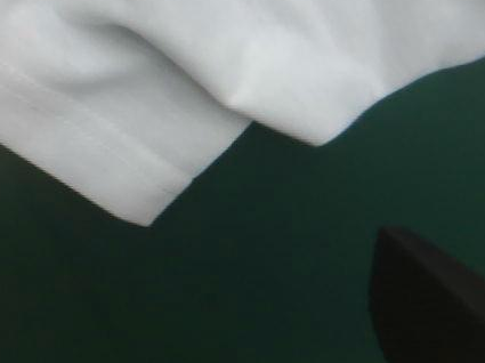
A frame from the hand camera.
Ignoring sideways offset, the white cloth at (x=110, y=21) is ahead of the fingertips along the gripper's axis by 4.6 centimeters.
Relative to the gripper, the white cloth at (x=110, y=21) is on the left.
